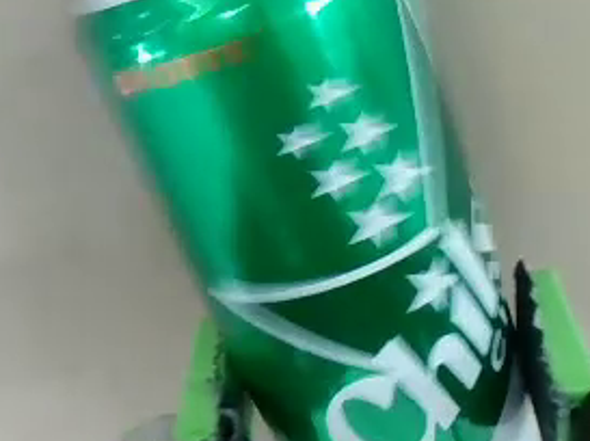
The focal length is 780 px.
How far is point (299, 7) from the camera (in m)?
0.096
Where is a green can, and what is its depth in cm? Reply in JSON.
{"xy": [253, 46], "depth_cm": 9.6}
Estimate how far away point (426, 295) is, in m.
0.113
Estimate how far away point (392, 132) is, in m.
0.105
